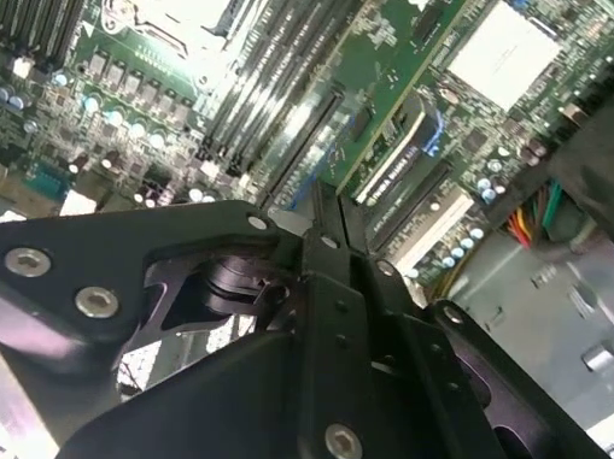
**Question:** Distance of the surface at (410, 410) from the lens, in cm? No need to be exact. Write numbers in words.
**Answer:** nine centimetres

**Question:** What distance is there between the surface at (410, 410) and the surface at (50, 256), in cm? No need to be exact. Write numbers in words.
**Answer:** seven centimetres

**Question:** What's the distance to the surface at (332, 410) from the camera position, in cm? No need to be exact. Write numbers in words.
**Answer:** seven centimetres

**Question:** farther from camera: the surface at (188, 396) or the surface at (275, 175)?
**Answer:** the surface at (275, 175)

